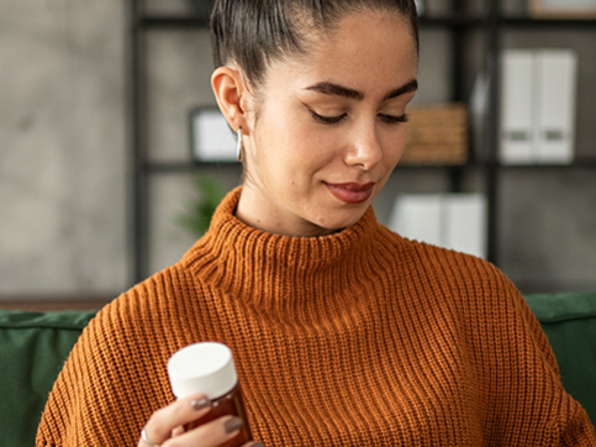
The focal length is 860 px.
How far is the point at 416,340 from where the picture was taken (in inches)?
40.2

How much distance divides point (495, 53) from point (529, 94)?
0.20m

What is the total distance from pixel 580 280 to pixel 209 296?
276 cm

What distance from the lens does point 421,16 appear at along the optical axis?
2905 millimetres

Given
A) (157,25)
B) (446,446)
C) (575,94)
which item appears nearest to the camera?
(446,446)

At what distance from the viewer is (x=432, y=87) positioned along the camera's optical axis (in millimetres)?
3279

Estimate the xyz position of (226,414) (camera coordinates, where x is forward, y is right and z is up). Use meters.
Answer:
(0.62, -0.05, -0.14)

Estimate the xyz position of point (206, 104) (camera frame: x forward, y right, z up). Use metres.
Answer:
(3.15, -0.34, 0.44)

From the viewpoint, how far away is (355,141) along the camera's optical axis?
35.3 inches

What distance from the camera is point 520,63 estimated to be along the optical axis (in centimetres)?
296

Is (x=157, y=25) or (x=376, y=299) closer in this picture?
(x=376, y=299)

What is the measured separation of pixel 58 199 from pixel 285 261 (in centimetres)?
228

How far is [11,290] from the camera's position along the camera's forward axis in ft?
10.1

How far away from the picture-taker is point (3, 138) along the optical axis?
9.89ft

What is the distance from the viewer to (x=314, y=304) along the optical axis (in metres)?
1.00

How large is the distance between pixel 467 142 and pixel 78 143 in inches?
55.0

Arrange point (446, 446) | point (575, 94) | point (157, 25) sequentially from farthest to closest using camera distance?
point (575, 94)
point (157, 25)
point (446, 446)

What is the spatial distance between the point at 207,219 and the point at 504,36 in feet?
4.35

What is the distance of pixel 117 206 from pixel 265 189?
2.21m

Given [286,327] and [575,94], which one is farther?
[575,94]

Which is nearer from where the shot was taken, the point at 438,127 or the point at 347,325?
the point at 347,325

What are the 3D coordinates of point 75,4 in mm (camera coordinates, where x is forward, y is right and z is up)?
(3040, -800, 789)

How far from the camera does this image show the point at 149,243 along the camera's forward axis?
10.4 ft
